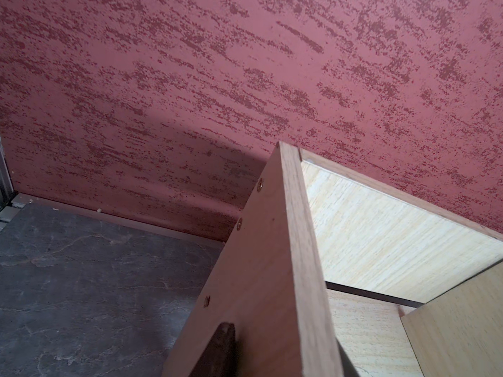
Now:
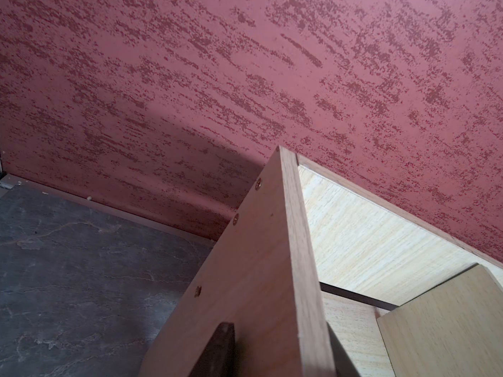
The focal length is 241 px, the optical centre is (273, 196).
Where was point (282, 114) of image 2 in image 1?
[284, 107]
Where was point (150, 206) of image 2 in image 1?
[159, 213]
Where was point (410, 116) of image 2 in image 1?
[423, 96]
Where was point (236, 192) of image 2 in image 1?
[244, 192]
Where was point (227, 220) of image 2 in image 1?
[235, 222]
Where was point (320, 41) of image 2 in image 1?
[319, 24]
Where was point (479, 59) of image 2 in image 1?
[498, 24]
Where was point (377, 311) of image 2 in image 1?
[401, 309]
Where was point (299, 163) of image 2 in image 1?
[302, 159]
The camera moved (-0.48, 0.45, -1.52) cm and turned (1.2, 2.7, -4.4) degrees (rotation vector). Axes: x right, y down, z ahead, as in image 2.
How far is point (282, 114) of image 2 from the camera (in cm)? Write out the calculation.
Match in image 1: (284, 107)
Lens distortion: small, but non-square pixels can throw off triangulation
Estimated depth ≈ 36.8 cm
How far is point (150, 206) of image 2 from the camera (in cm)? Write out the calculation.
Match in image 1: (159, 213)
Lens distortion: small
With the camera's turn undone = (159, 213) rotated by (-1.2, -2.7, 4.4) degrees = (143, 209)
Parallax in x = 143 - 150 = -7 px, too small to triangulate
Estimated depth ≈ 47.8 cm
